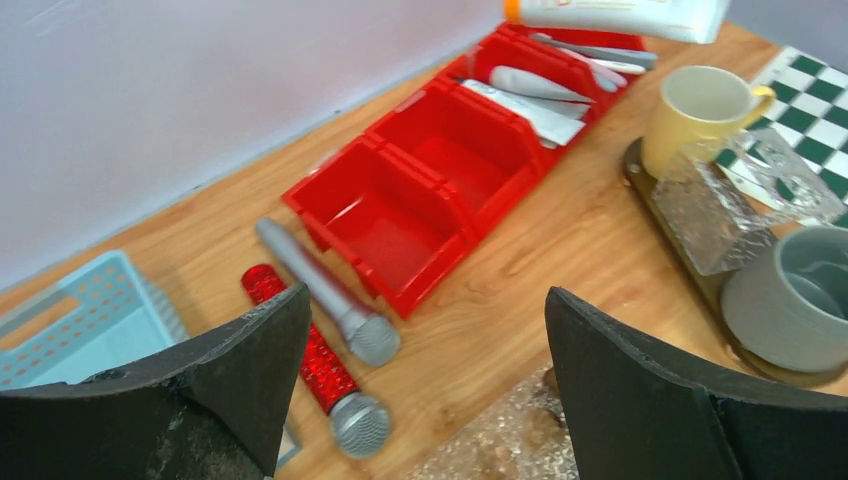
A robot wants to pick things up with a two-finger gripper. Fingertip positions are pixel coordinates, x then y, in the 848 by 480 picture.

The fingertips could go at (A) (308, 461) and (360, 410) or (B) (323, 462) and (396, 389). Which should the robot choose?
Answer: B

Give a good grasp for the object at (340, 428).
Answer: [[317, 421], [366, 374]]

